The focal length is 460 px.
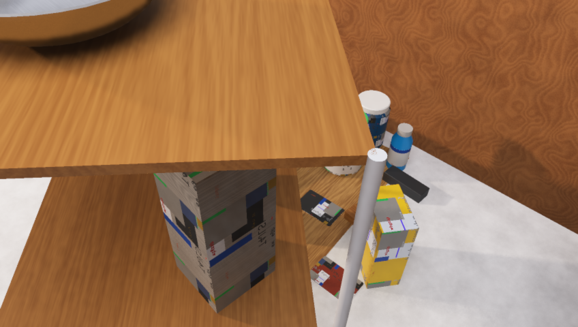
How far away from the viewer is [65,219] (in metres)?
0.525

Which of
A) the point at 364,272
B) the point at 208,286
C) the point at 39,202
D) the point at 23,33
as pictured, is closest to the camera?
the point at 23,33

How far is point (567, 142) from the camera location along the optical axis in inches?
40.61

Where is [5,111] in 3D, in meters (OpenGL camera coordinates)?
(-0.135, 0.025, -0.221)

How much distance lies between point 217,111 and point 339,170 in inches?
29.85

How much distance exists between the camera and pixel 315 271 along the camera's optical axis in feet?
2.675

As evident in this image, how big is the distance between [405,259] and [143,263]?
0.431 m

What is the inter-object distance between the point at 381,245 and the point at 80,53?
0.549 m

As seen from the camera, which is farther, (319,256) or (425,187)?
(425,187)

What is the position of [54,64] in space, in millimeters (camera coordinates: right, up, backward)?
(-126, 54, -250)

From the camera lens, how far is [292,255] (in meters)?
0.500

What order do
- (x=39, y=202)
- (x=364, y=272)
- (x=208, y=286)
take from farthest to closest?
(x=39, y=202), (x=364, y=272), (x=208, y=286)

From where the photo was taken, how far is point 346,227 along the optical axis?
2.915 ft

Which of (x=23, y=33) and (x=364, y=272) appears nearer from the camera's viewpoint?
(x=23, y=33)

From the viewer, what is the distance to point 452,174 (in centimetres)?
100.0

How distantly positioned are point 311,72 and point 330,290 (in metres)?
0.603

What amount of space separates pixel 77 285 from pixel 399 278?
519 millimetres

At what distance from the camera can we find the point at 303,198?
936mm

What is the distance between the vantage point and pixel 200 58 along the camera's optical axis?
259mm

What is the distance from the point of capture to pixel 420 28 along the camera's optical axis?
113.8cm

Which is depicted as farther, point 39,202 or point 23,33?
point 39,202

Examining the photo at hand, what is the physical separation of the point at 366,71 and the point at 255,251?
99.2 cm

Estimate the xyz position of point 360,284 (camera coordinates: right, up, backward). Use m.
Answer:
(0.123, -0.209, -0.799)
